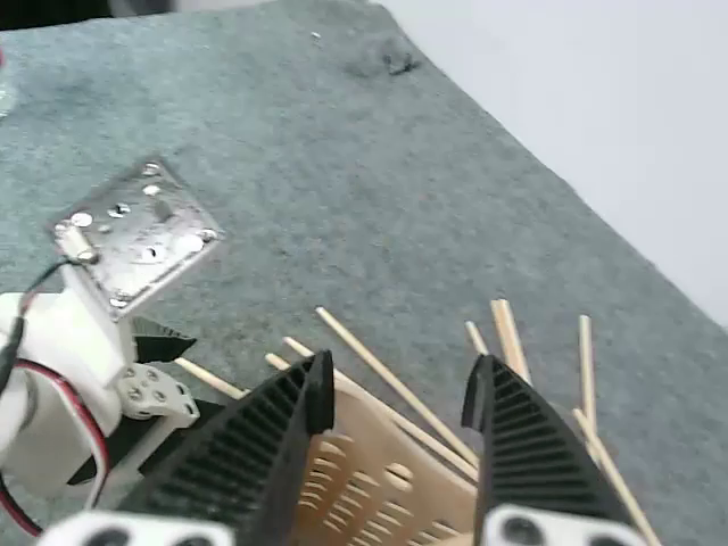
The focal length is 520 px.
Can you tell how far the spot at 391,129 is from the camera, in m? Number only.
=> 0.518
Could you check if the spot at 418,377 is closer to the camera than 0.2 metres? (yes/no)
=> No.
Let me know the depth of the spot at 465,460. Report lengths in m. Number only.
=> 0.335
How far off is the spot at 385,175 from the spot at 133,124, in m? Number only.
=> 0.229
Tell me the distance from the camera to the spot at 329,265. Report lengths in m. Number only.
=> 0.405
